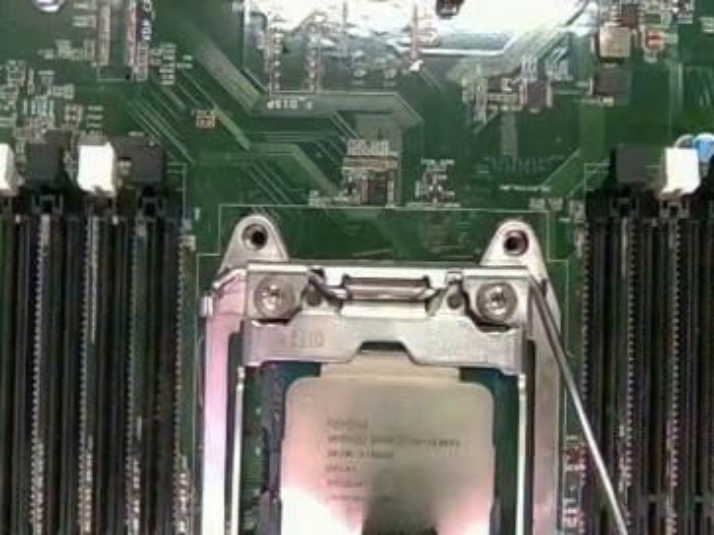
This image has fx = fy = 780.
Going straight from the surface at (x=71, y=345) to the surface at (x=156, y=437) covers 1.0 inches.
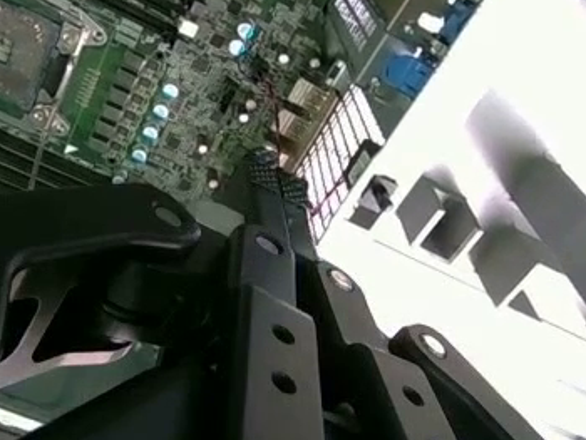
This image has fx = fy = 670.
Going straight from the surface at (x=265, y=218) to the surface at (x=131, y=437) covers 2.8 inches.
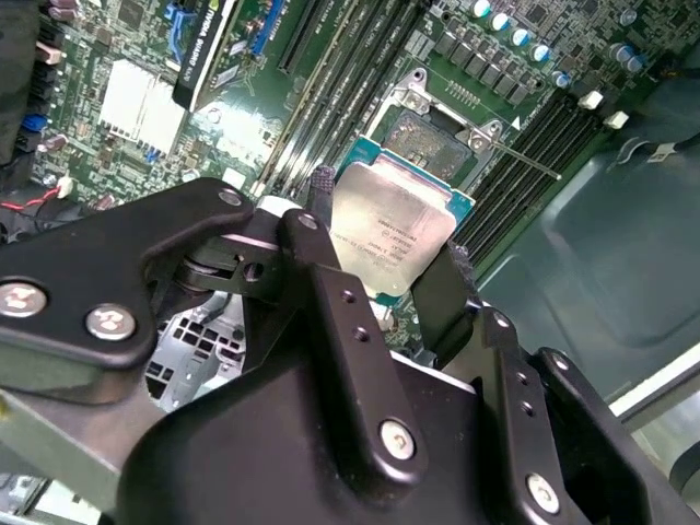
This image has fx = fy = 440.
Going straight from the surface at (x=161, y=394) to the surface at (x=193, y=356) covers 1.7 inches.
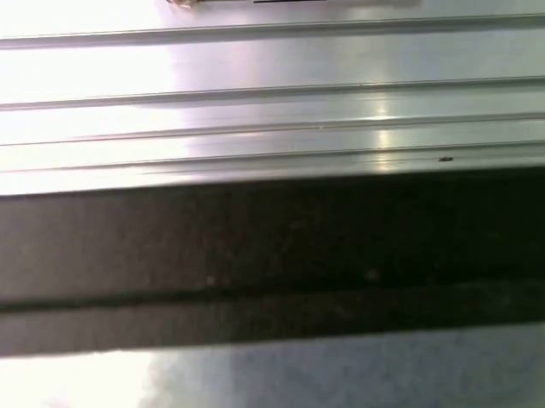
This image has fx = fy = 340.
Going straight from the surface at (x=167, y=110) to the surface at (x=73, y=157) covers 2.4 inches.
